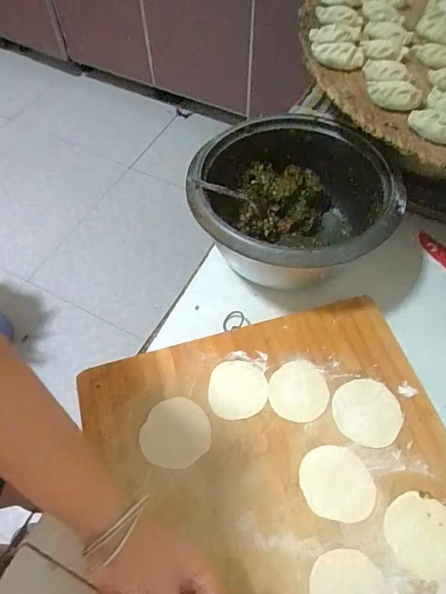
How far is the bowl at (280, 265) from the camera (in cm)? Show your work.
Endpoints: (223, 258), (380, 152)
Actual size: about 24.8 cm
Size in the image = sqrt((380 - 223)^2 + (258 - 152)^2) = 189 px
Focal length: about 430 px
Distance = focal length * actual size / size in the image = 430 * 24.8 / 189 = 56.4 cm
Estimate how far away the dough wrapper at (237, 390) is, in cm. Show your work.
Endpoints: (237, 360), (237, 420)
Actual size: about 6.7 cm
Size in the image = 420 - 360 = 60 px
Distance = focal length * actual size / size in the image = 430 * 6.7 / 60 = 48.0 cm
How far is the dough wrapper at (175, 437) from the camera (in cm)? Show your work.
Endpoints: (138, 436), (211, 436)
Actual size: about 7.7 cm
Size in the image = 211 - 138 = 73 px
Distance = focal length * actual size / size in the image = 430 * 7.7 / 73 = 45.4 cm
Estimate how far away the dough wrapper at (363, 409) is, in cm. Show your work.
Endpoints: (332, 413), (403, 413)
Actual size: about 7.6 cm
Size in the image = 403 - 332 = 71 px
Distance = focal length * actual size / size in the image = 430 * 7.6 / 71 = 46.0 cm
